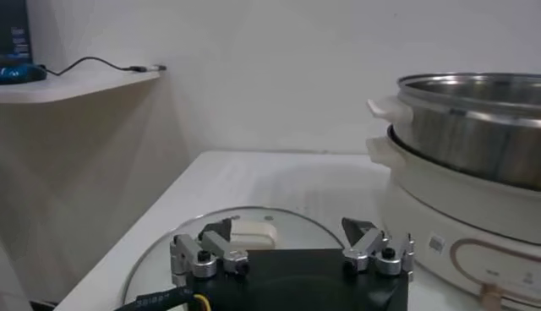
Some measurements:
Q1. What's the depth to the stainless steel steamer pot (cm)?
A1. approximately 24.8 centimeters

